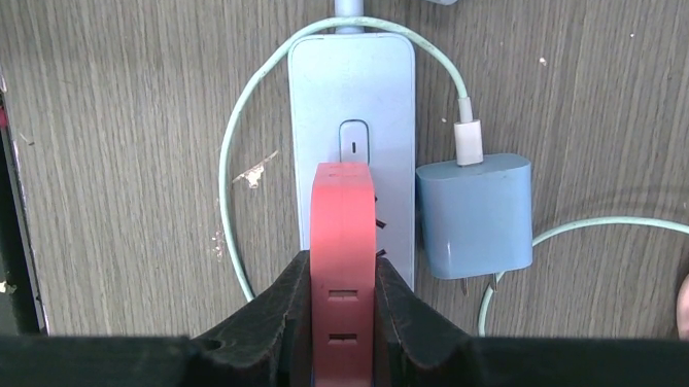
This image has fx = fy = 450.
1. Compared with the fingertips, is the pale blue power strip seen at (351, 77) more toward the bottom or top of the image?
Top.
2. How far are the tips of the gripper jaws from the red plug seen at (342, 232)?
3.5 cm.
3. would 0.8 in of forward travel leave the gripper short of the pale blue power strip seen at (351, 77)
Yes.
